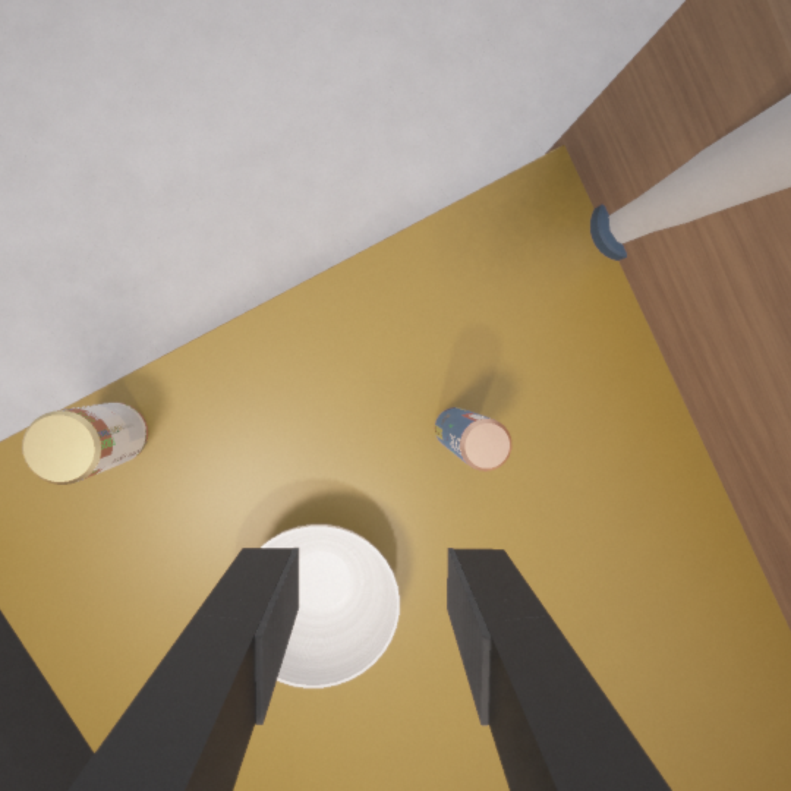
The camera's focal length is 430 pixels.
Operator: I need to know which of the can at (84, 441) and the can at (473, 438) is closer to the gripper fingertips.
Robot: The can at (473, 438) is nearer.
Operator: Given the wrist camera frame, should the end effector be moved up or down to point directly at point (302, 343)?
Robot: The gripper should go up.
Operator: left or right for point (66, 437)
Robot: Left for point (66, 437).
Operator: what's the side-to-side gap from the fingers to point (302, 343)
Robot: About 9.0 cm to the left, I think.
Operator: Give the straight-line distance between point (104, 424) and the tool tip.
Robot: I estimate 43.2 cm.
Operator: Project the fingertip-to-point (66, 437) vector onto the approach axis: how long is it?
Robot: Something like 30.5 cm.
